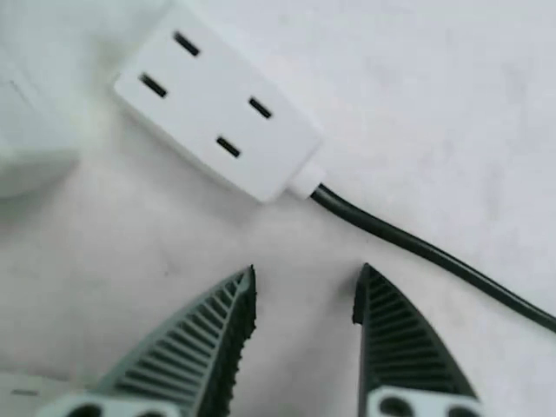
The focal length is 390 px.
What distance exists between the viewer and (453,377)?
0.270 ft

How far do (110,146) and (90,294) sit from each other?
46 mm

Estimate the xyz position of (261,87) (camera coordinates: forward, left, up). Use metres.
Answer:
(0.097, 0.004, 0.030)

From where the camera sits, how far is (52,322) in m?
0.121

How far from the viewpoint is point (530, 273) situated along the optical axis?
0.128 metres

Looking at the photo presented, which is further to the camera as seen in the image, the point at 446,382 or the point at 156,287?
the point at 156,287

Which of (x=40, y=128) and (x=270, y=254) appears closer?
(x=40, y=128)

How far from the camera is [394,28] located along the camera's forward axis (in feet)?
0.377

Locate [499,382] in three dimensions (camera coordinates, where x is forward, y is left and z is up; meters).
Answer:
(0.133, -0.075, -0.059)

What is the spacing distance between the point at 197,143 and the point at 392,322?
0.219 feet

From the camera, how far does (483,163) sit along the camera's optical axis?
0.399 feet

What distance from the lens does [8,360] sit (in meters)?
0.122

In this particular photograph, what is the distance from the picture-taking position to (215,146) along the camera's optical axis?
0.319 feet

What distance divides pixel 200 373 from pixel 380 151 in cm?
7.9

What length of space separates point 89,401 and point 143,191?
0.198 feet

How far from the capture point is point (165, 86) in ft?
0.311

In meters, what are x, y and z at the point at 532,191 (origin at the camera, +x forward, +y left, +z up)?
(0.124, -0.080, 0.005)

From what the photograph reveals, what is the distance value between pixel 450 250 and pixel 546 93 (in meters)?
0.056

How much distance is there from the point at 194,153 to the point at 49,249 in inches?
2.29

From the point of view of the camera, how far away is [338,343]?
12.7 centimetres
